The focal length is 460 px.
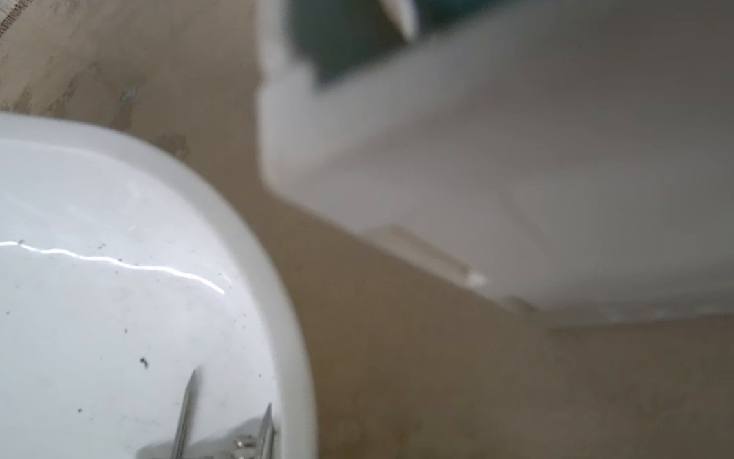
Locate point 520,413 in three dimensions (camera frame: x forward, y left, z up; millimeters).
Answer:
(103, -31, -36)

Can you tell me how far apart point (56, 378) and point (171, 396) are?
0.041 meters

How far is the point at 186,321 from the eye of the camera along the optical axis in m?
0.130

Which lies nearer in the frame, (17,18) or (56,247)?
(56,247)

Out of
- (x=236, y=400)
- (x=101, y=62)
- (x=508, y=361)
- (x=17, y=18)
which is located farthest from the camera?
(x=17, y=18)

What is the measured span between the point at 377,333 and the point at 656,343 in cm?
5.8

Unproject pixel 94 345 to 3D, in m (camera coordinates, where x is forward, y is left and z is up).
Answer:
(0.133, 0.086, -0.034)

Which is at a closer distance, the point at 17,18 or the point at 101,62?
the point at 101,62

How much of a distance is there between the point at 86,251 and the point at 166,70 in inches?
4.15

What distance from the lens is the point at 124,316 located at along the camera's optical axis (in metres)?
0.132

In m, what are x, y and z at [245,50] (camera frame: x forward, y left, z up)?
(0.177, 0.048, 0.064)

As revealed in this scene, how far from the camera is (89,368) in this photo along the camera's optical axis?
0.438 ft

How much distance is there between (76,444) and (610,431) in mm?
145

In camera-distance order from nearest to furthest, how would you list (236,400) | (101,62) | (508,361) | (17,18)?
(508,361) → (236,400) → (101,62) → (17,18)

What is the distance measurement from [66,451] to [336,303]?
9.8 cm

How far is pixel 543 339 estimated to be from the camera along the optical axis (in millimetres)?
104

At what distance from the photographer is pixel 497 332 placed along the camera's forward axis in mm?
109

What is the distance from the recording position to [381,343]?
12.1cm

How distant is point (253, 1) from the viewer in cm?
18.0

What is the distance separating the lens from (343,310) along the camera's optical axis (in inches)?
5.07

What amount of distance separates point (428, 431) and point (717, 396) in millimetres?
53

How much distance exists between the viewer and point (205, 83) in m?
0.186

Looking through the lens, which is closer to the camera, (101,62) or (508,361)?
(508,361)
